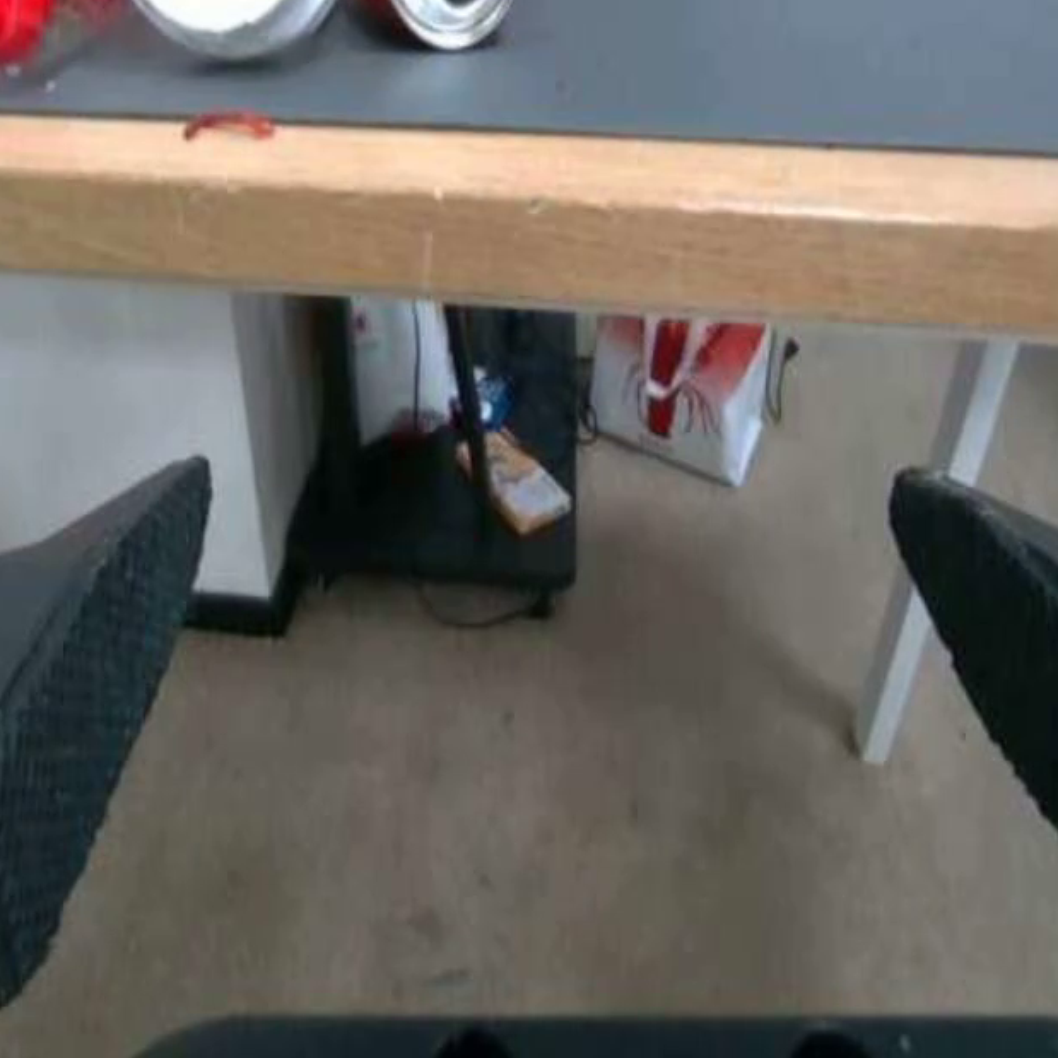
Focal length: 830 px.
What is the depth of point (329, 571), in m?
1.188
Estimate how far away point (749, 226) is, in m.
0.188
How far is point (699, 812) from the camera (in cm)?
97.5
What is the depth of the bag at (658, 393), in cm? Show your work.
Physical size ≈ 29.2 cm
Opposite edges: (592, 385), (762, 406)
Size in the image = √((762 - 592)² + (406 - 385)²) = 171 px
Distance = focal length · physical size / size in the image = 830 · 29.2 / 171 = 141.7 cm
